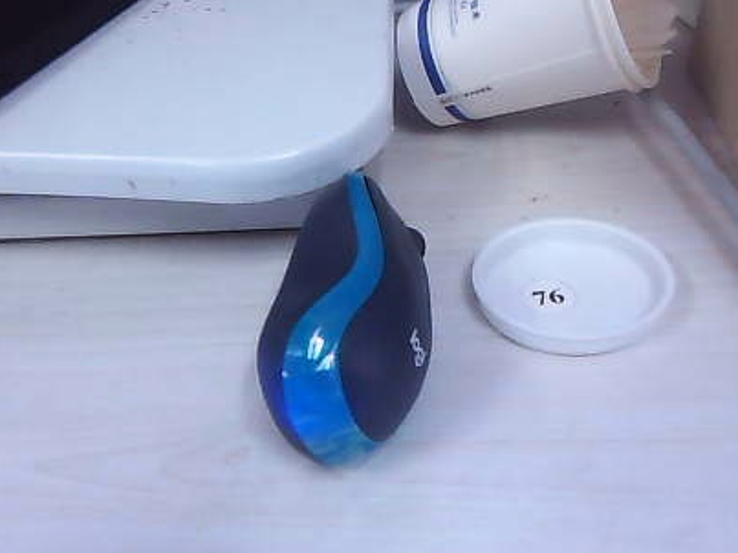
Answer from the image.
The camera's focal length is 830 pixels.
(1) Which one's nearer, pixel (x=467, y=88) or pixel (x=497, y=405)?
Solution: Pixel (x=497, y=405) sits closer.
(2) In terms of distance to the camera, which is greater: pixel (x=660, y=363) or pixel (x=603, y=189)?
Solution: It's pixel (x=603, y=189).
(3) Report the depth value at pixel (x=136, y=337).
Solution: The camera is 0.299 m from pixel (x=136, y=337).
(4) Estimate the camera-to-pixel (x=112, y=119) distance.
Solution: Depth: 0.297 m.
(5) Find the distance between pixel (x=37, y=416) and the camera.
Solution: Close to 0.273 m.
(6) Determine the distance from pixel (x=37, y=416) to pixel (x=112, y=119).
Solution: 0.106 m
